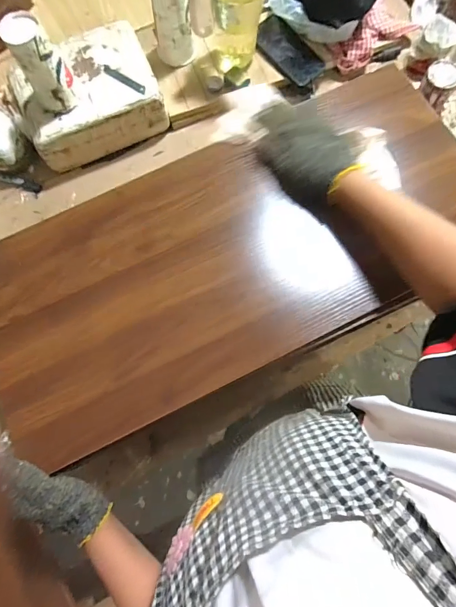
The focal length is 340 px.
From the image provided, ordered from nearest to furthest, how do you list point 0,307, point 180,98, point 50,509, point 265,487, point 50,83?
point 265,487 < point 50,509 < point 0,307 < point 50,83 < point 180,98

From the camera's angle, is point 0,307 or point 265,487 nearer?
point 265,487

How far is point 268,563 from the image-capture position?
0.206 m

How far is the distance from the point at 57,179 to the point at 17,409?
0.501 m

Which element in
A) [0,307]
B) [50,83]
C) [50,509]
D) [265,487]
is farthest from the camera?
[50,83]

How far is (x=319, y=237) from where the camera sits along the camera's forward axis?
0.457 meters

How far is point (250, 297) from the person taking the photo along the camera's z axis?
452 mm

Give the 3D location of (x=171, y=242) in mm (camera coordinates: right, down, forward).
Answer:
(-78, -85, 473)

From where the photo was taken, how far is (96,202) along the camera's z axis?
1.573 feet

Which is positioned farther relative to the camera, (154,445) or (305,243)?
(154,445)

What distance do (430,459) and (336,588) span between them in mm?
90

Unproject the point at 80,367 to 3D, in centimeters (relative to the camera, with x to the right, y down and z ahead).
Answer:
(-18.6, 8.1, 42.7)

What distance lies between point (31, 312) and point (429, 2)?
1061 millimetres

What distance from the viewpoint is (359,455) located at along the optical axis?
0.773 ft

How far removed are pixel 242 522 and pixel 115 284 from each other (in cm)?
31.4

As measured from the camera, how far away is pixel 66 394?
0.419m

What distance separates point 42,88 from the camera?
590mm

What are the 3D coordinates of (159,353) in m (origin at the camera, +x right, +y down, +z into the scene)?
(-0.087, 0.064, 0.429)

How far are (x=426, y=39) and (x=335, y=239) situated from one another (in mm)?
596

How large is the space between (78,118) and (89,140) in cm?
3.9

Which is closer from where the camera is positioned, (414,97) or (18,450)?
(18,450)

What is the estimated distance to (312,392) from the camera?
592mm

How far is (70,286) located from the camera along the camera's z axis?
1.472 feet
